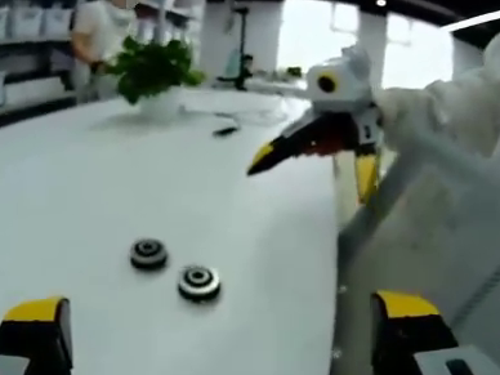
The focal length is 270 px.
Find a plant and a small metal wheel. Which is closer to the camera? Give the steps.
Plant: pixel (150, 68), depth ≈ 84.4 cm
Small metal wheel: pixel (199, 286), depth ≈ 24.9 cm
Comparison: 24.9 < 84.4
Closer to the camera: small metal wheel
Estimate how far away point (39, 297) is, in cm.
21.9
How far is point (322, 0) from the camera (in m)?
4.37
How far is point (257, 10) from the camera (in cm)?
491.4
